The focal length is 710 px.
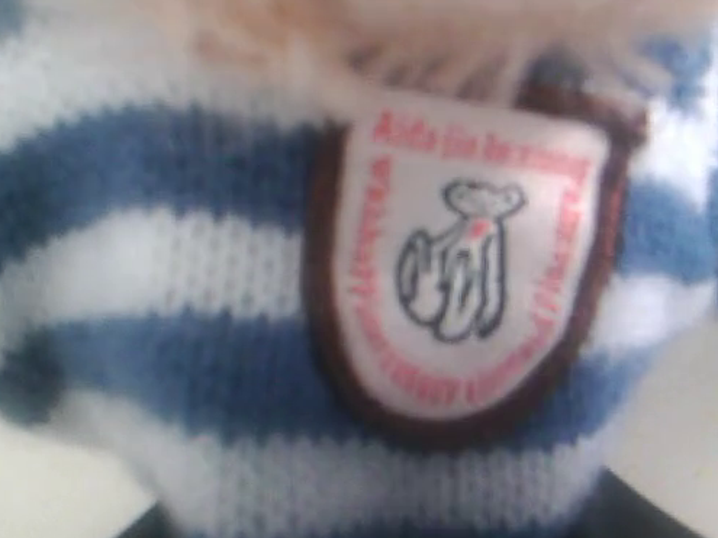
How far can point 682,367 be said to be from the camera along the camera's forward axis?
0.212 m

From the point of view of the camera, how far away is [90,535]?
23.1 cm

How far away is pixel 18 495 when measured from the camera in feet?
0.761

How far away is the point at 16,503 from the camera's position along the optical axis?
9.14 inches

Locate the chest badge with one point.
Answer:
(470, 255)

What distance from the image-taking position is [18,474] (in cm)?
23.2

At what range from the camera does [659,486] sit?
0.713 ft

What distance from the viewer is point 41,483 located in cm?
23.1
